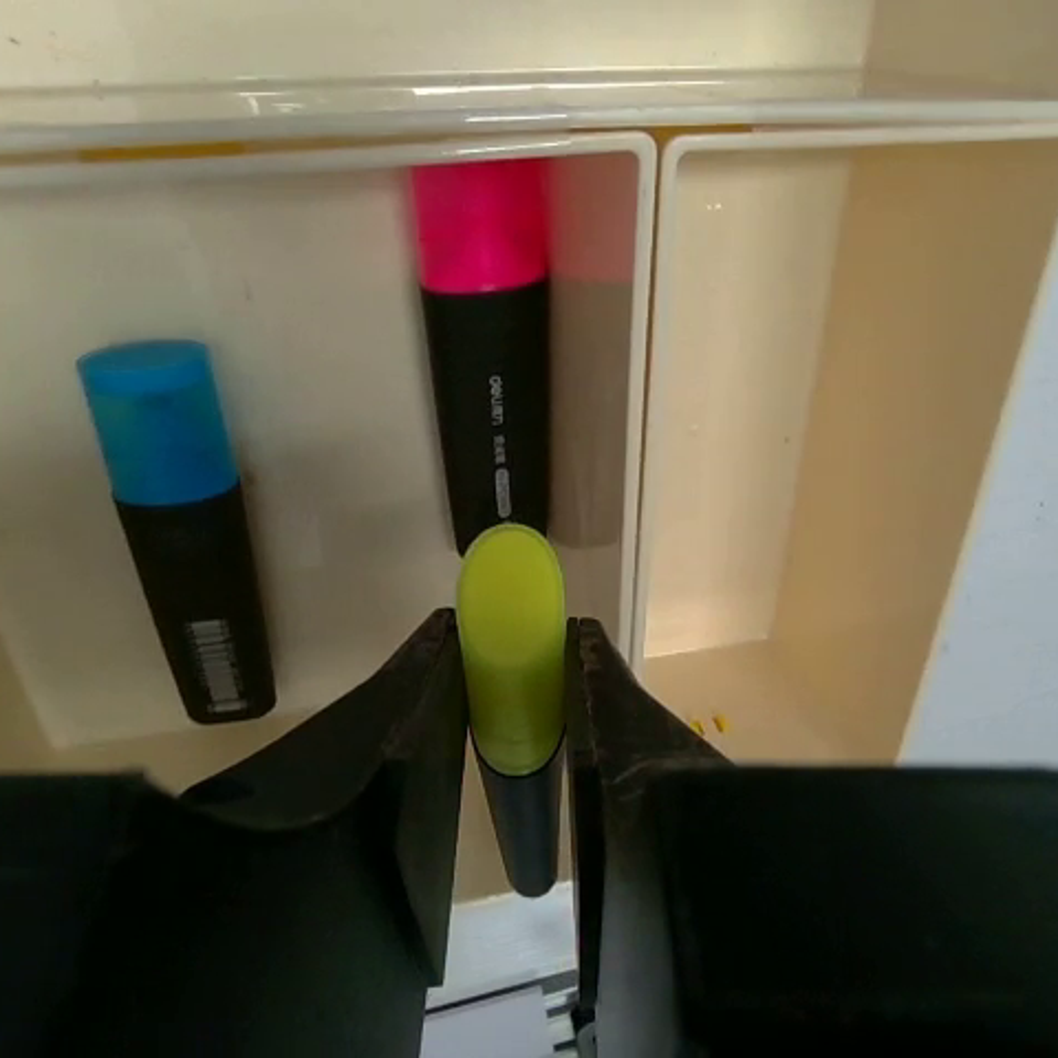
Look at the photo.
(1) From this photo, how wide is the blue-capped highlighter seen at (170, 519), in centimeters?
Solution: 2.6
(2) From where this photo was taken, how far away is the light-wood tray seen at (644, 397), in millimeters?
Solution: 148
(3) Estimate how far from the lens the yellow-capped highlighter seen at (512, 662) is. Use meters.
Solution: 0.135
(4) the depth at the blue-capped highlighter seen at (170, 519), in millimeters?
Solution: 191
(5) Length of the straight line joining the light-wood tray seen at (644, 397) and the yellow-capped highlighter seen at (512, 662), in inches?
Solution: 2.0
